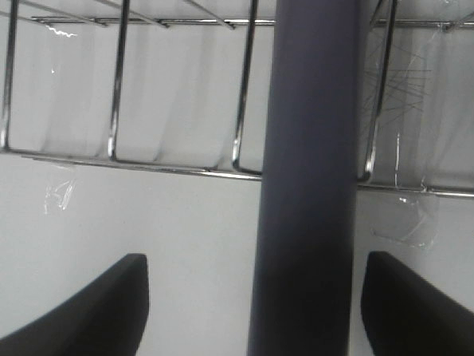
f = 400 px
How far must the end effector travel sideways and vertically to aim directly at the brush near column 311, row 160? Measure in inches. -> 0.6 in to the right and 1.5 in up, then it's aligned.
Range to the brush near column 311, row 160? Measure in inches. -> Its depth is about 4.3 in.
